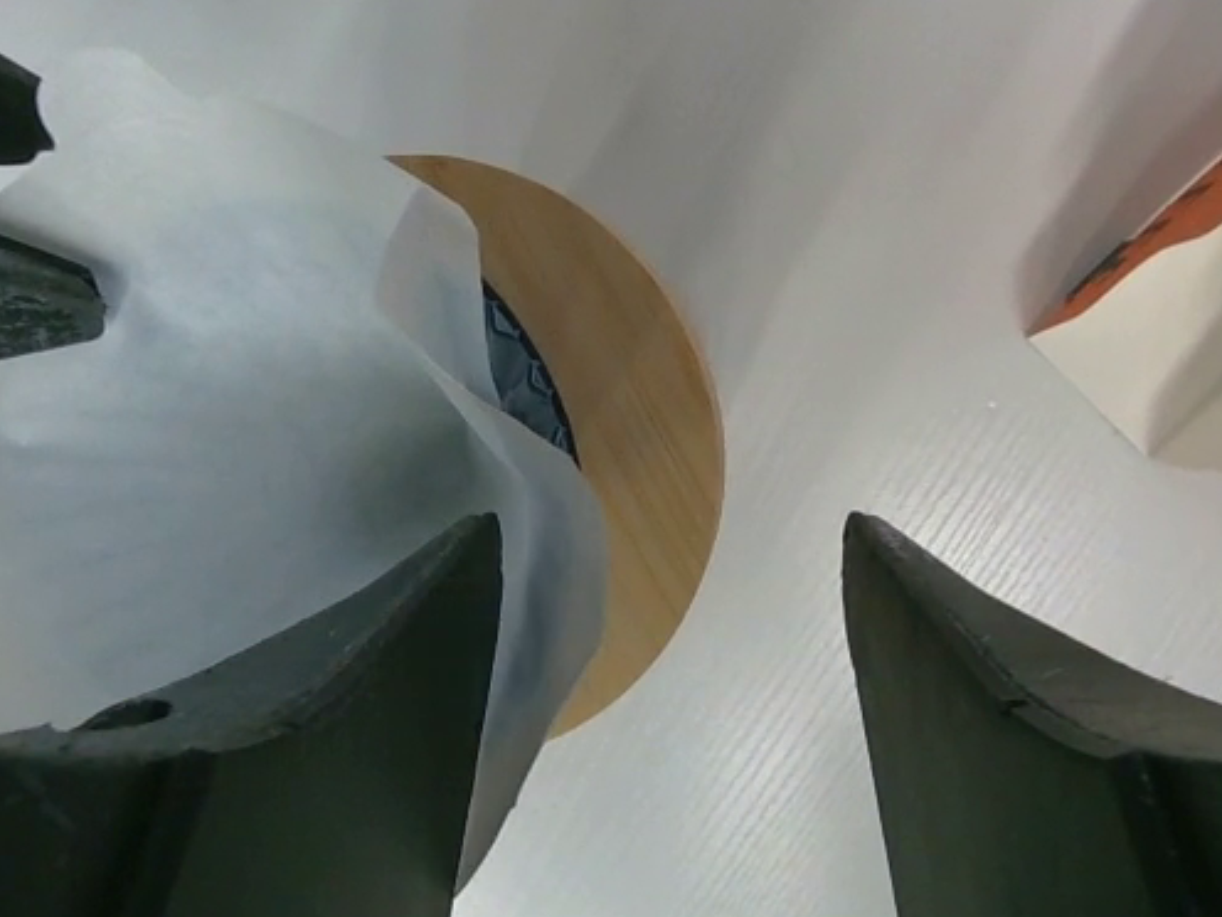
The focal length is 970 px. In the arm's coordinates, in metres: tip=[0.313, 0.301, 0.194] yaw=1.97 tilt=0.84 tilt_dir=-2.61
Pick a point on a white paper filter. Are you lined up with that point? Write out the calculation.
White paper filter: at (114, 509)
Where the gripper would land if lowered vertically: (696, 506)
Offset right in the image ~ -0.088 m
Offset up in the image ~ 0.005 m
Image right, in the arm's axes = (cos(yaw), sin(yaw)) = (cos(1.97), sin(1.97)) = (-0.389, 0.921)
Image up, in the arm's axes = (-sin(yaw), cos(yaw)) = (-0.921, -0.389)
Move = offset right * image right + offset up * image up = -0.088 * (-0.389, 0.921) + 0.005 * (-0.921, -0.389) = (0.030, -0.083) m
Target = tip + move = (0.313, 0.301) + (0.030, -0.083) = (0.343, 0.218) m
Length of the move = sqrt(0.030**2 + (-0.083)**2) = 0.088 m
Lined up (within 0.02 m)? 0.088 >= 0.02, so no
